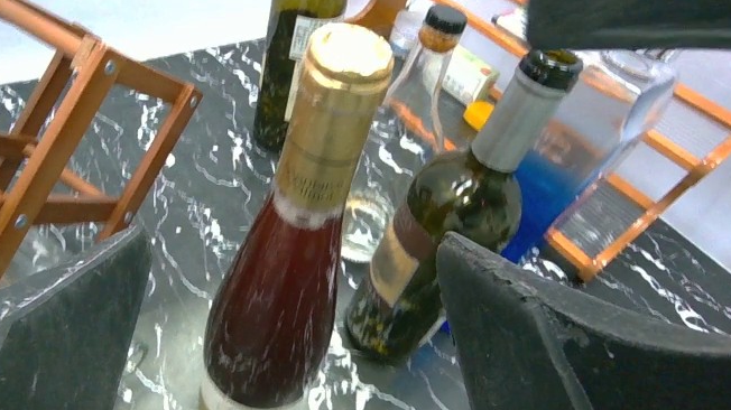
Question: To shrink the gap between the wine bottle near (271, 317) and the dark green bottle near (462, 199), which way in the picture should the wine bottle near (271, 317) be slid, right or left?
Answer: Right.

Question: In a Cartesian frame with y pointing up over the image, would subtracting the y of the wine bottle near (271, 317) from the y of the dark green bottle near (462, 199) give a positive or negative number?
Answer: Positive.

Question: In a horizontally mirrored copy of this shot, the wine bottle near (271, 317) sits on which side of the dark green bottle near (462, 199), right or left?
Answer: Right.

